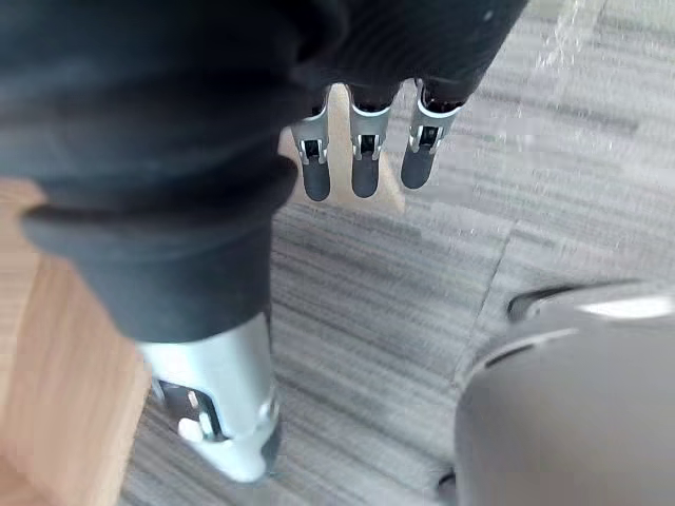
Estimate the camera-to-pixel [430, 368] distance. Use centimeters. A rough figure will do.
Approx. 55 centimetres.
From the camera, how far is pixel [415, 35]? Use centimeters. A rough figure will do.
Approx. 6 centimetres.
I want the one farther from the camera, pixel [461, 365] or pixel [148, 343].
Pixel [461, 365].
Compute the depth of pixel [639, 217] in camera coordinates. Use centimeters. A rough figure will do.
Approx. 46 centimetres.
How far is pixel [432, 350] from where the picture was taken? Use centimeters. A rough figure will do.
Approx. 55 centimetres.
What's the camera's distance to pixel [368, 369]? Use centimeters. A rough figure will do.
Approx. 58 centimetres.
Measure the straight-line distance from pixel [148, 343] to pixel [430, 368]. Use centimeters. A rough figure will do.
Approx. 55 centimetres.
